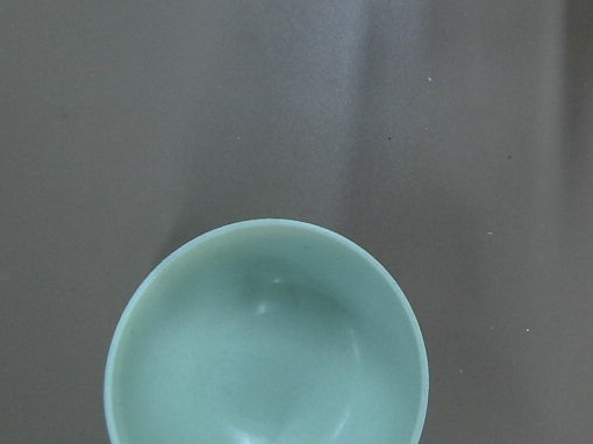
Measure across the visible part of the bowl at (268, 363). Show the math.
Physical size ≈ 13.2 cm
Opposite edges: (109, 352), (424, 352)
Size in pixels = 424 − 109 = 315 px
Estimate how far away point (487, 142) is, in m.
0.310
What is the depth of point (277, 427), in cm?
27.0
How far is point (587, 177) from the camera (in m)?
0.308
